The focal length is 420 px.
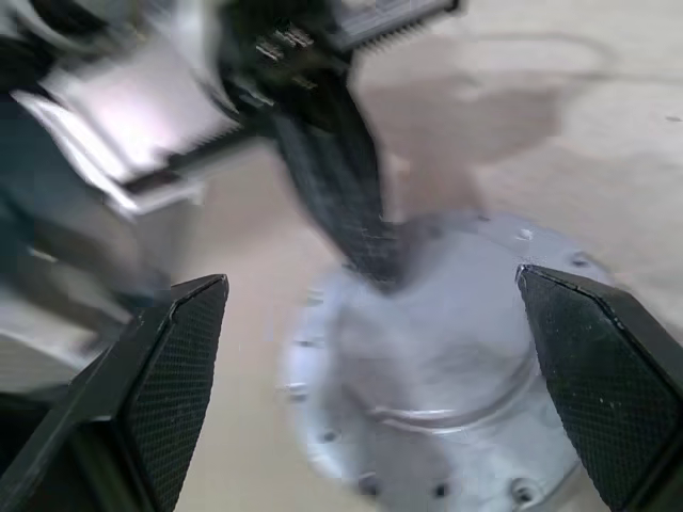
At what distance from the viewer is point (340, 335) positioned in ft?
0.432

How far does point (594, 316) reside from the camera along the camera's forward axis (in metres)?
0.073

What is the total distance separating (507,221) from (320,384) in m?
0.078

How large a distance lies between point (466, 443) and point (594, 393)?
40 mm

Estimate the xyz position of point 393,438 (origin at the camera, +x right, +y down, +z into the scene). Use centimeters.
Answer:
(1.5, 4.8, 11.0)

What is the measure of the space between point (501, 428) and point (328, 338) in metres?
0.055

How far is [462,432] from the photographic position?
0.104 meters

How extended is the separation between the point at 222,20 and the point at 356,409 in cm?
11.5

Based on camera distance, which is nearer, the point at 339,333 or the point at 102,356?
the point at 102,356

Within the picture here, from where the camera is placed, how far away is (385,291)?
0.134m

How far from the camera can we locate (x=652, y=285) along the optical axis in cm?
12.8

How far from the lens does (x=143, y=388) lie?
61 millimetres

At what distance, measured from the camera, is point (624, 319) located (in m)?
0.069

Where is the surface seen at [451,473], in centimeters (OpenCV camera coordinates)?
(2.8, 5.2, 10.0)

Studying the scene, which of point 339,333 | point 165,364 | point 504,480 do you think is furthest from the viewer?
point 339,333

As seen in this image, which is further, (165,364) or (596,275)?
(596,275)

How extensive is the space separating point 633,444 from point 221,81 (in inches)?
5.05

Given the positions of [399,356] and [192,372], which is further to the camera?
[399,356]

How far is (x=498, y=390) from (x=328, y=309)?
57 millimetres

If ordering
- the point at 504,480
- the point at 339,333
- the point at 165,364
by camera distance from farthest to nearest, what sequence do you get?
the point at 339,333
the point at 504,480
the point at 165,364

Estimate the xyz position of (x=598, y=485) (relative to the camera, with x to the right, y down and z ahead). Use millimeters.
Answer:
(46, 40, 73)

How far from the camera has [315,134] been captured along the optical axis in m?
0.122

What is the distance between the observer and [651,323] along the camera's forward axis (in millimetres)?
68
